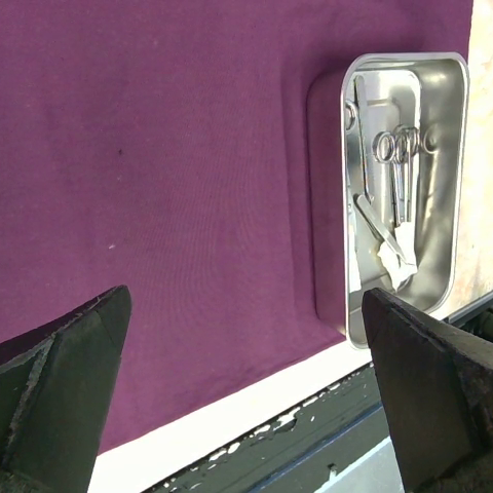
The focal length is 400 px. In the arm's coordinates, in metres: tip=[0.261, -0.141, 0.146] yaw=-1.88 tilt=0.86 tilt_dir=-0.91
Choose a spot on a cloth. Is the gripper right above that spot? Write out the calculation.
Cloth: at (106, 143)
Spot straight below the gripper: (138, 243)
Gap right in the picture ≈ -0.017 m
Gap up in the picture ≈ 0.063 m
Picture right, in the arm's axes = (cos(yaw), sin(yaw)) = (cos(-1.88), sin(-1.88)) = (-0.304, -0.953)
Picture up, in the arm's axes = (-sin(yaw), cos(yaw)) = (0.953, -0.304)
Move = gap right × picture right + gap up × picture up = -0.017 × (-0.304, -0.953) + 0.063 × (0.953, -0.304) = (0.065, -0.003) m
Goal = tip + move = (0.261, -0.141) + (0.065, -0.003) = (0.326, -0.144) m
Distance to move = √(0.065² + (-0.003)²) = 0.065 m
Lined up (within 0.02 m)? 0.065 ≥ 0.02, so no
